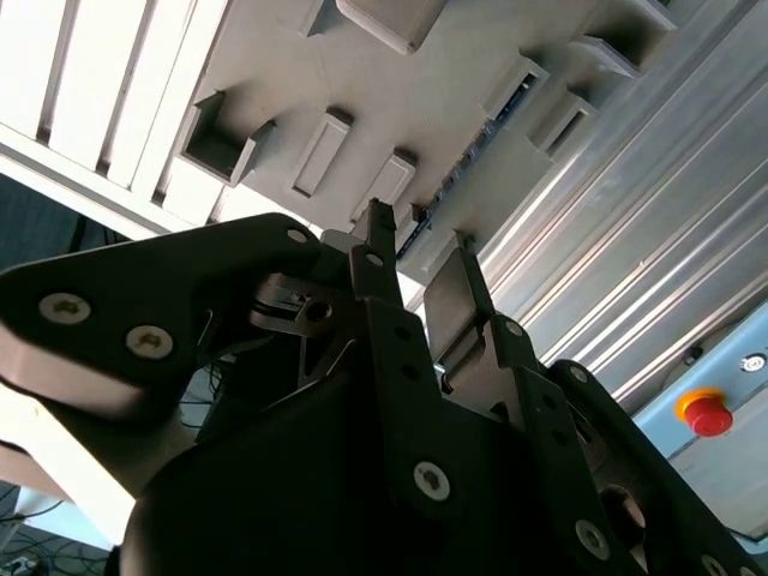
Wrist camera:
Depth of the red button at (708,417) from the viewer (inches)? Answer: I'd estimate 13.5 inches.
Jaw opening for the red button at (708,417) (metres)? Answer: Something like 0.028 metres.
